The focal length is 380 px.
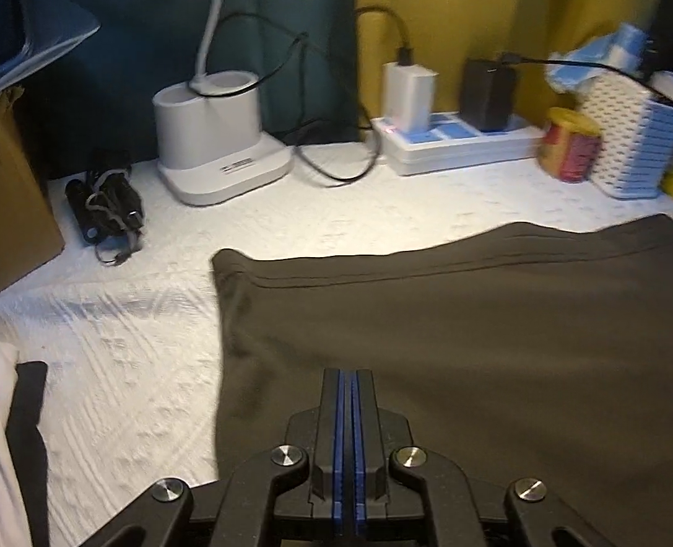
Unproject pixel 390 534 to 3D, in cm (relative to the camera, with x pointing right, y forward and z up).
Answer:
(1.0, 6.0, -5.0)

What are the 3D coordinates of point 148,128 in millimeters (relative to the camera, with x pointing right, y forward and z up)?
(-171, 297, 132)

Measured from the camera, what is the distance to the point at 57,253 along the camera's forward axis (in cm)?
23.0

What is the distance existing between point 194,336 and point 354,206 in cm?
15.0

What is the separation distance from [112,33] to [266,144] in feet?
0.568

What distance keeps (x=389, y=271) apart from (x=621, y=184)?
28.3cm

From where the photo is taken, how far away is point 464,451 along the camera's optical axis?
140 millimetres

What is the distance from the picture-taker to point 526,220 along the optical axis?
275 millimetres

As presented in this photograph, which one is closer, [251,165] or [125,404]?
[125,404]

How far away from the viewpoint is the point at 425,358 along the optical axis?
0.560ft

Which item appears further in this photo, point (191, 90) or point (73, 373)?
point (191, 90)

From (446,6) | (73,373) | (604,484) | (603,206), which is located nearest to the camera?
(604,484)

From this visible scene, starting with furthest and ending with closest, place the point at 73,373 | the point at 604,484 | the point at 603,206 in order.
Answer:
the point at 603,206 > the point at 73,373 > the point at 604,484

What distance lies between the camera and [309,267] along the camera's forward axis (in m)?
0.223

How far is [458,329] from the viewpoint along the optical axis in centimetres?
18.7

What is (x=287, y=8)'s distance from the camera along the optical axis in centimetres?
25.6

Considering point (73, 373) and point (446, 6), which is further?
point (446, 6)

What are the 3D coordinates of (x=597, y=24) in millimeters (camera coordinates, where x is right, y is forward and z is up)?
(266, 259, 261)

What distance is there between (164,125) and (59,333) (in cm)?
17.6

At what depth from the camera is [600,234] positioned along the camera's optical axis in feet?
0.835

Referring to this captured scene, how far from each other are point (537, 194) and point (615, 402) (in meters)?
0.209

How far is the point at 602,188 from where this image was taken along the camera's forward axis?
1.040 ft

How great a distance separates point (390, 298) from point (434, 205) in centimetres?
11.2
